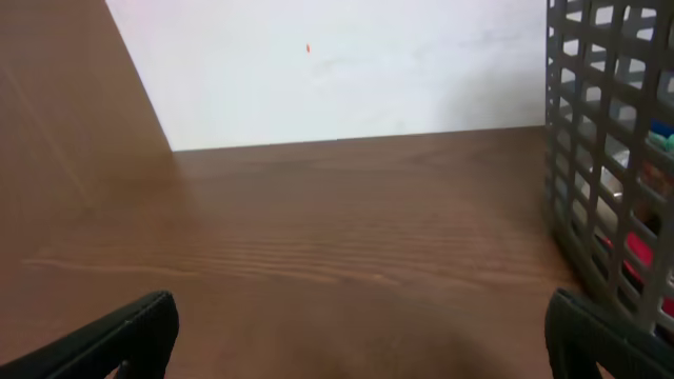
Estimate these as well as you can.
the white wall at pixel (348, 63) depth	22.7 inches
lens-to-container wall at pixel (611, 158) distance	8.1 inches
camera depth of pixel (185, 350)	11.8 inches
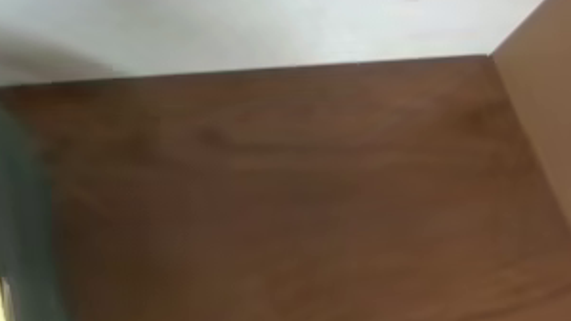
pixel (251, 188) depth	24.4 inches
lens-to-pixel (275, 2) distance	23.5 inches
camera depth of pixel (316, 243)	24.1 inches
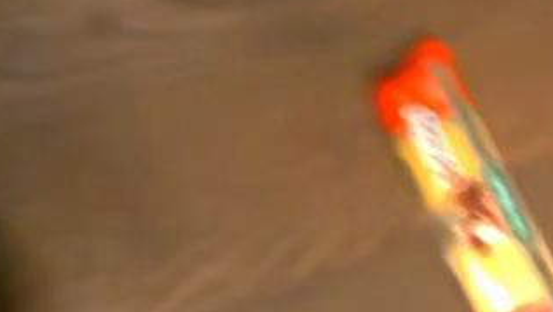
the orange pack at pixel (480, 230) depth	18.7 inches
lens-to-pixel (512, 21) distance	22.5 inches
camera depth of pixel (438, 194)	19.1 inches
